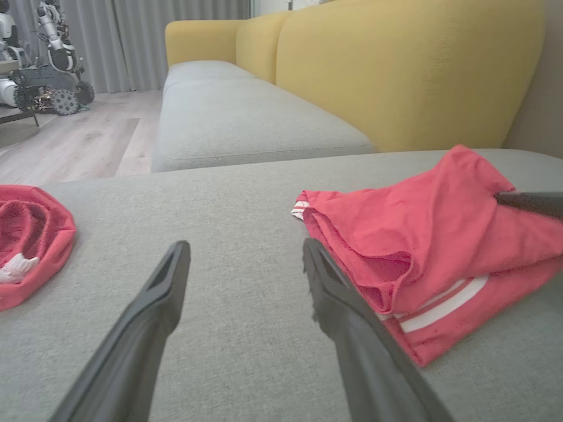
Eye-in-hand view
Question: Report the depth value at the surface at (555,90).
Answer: 28.0 in

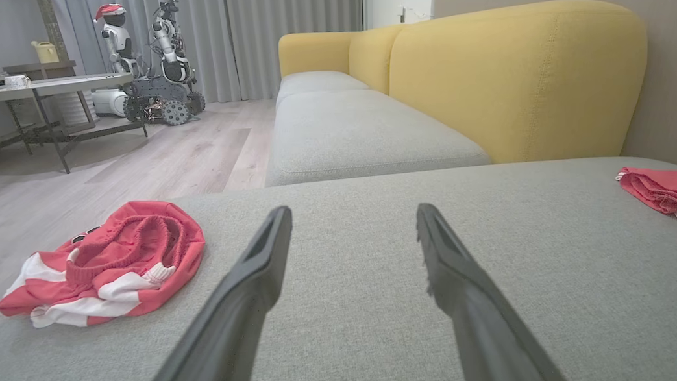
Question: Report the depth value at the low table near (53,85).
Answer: 63.7 in

